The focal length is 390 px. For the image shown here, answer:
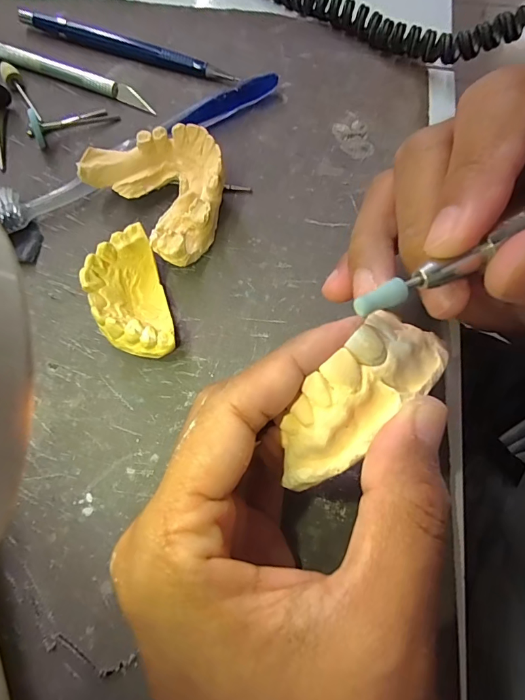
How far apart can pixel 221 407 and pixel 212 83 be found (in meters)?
0.22

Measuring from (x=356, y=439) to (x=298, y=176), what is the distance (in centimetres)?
15.6

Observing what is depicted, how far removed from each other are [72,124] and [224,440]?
8.28 inches

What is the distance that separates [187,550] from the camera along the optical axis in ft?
0.27

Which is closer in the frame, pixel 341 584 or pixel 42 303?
pixel 341 584

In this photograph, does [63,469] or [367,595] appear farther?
[63,469]

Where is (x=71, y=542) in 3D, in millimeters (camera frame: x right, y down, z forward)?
(-74, 75, 142)

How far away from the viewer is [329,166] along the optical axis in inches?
8.51

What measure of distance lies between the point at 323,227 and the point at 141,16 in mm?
187

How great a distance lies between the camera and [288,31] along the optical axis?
252mm

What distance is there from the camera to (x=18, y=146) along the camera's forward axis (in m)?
0.21

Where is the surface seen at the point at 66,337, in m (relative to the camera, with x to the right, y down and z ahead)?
(-0.089, -0.006, 0.172)

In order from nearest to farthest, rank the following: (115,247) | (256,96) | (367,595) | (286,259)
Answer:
(367,595), (115,247), (286,259), (256,96)

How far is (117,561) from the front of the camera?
88 millimetres

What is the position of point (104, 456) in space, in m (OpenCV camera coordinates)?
(-0.066, 0.044, 0.154)

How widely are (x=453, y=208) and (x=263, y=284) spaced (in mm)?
98

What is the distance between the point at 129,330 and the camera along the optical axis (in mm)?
153

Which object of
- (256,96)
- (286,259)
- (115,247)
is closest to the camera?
(115,247)

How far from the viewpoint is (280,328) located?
181 millimetres

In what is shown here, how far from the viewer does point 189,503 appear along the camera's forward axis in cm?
8.9

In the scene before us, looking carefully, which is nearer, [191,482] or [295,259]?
[191,482]

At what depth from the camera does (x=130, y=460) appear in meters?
0.15

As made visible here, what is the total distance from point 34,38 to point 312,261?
226mm
